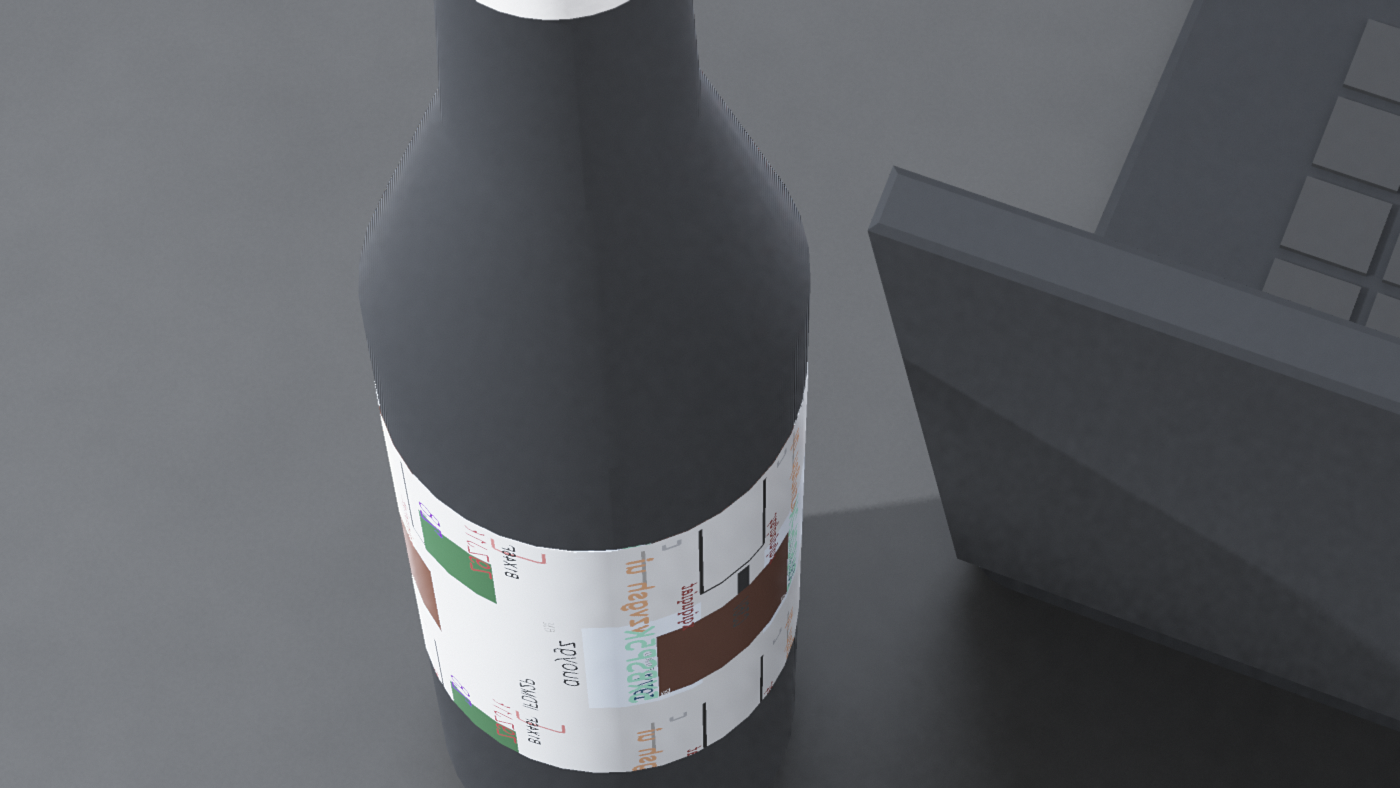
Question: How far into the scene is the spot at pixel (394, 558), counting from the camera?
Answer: 22.0in.

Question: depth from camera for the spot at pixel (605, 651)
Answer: 18.0in.

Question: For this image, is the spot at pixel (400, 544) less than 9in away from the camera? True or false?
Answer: False.

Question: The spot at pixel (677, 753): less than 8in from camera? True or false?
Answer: False.

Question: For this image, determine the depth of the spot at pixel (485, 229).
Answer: 15.3in.

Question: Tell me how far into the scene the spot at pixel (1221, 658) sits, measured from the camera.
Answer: 21.3in.

